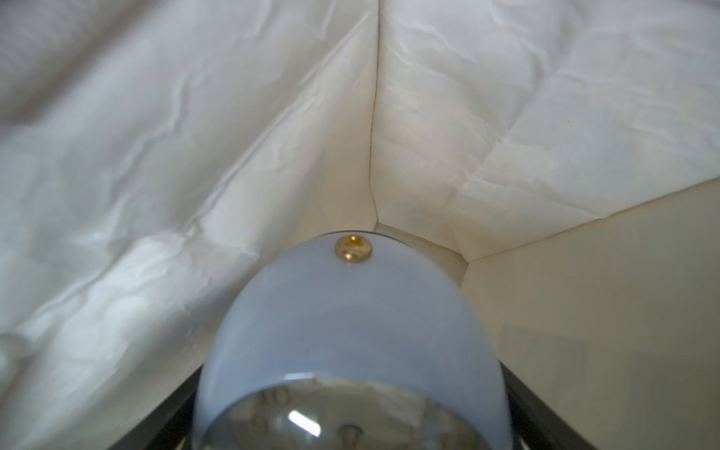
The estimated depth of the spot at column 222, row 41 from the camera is 2in.
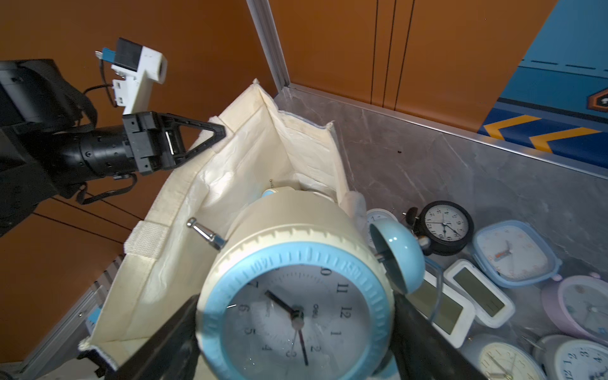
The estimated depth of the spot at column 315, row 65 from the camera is 27in.
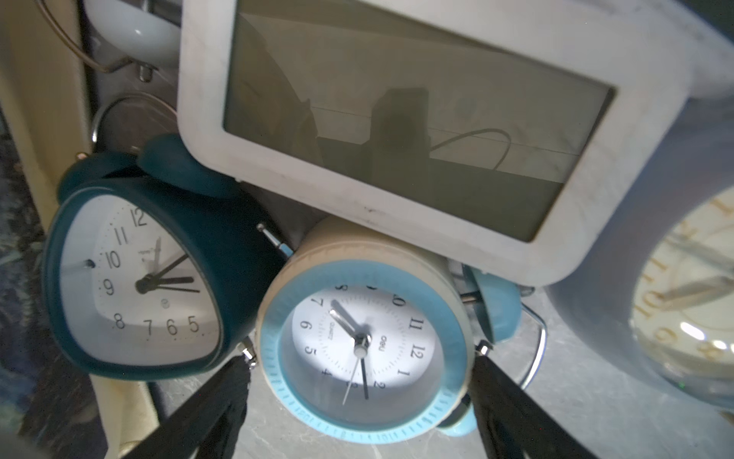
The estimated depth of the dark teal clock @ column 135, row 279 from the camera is 4in.
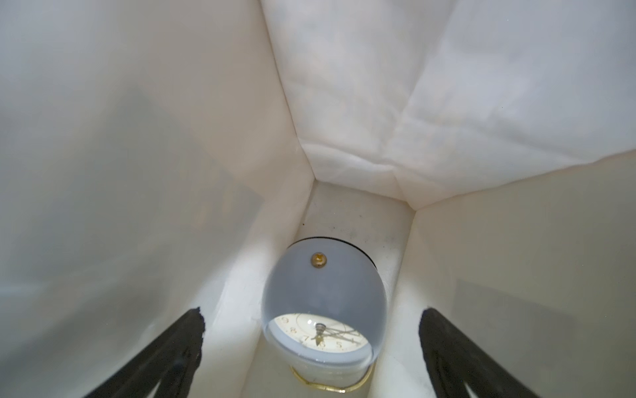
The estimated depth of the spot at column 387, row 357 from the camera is 7in.
